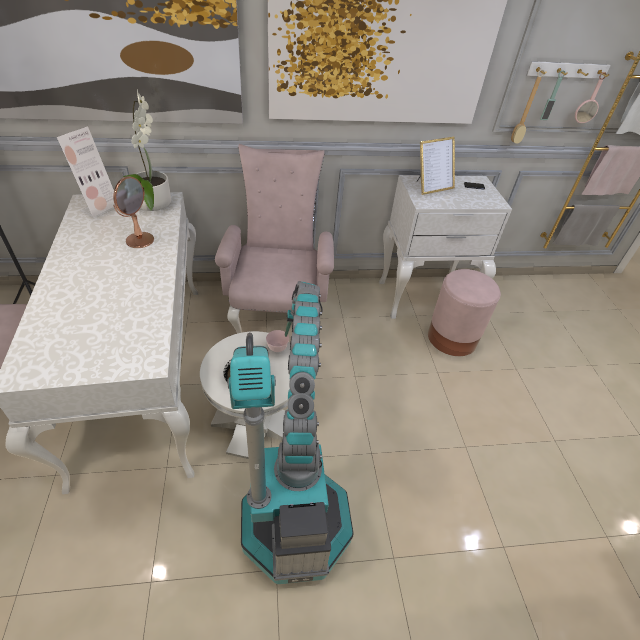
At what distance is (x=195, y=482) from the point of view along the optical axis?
2.139 m

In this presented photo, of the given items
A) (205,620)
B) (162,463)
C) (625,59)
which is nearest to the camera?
(205,620)

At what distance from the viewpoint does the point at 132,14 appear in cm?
206.3

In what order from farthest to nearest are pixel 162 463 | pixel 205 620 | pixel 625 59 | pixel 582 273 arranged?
pixel 582 273
pixel 625 59
pixel 162 463
pixel 205 620

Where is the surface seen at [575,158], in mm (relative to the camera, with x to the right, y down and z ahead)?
(1596, -1009, 2839)

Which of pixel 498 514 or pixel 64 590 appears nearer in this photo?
pixel 64 590

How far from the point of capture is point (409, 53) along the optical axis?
230.3 centimetres

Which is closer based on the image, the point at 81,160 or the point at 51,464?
the point at 51,464

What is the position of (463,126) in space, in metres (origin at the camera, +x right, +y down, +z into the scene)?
(0.830, -1.119, 2.628)

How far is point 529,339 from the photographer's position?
9.785ft

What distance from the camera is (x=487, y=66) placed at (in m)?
2.388

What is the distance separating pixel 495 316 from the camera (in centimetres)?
312.4

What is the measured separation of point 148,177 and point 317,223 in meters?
1.057

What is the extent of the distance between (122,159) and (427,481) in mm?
2367

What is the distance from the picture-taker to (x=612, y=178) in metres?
2.878

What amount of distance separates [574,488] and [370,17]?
249.6 centimetres

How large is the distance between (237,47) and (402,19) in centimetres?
80.9

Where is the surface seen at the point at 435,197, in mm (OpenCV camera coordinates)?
(657, -697, 2586)

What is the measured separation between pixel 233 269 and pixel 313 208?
0.580 m

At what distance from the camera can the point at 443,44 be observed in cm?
229.1

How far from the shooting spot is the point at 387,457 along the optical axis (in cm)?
229.8

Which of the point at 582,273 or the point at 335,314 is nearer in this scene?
the point at 335,314

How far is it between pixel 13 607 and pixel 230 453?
0.991 m
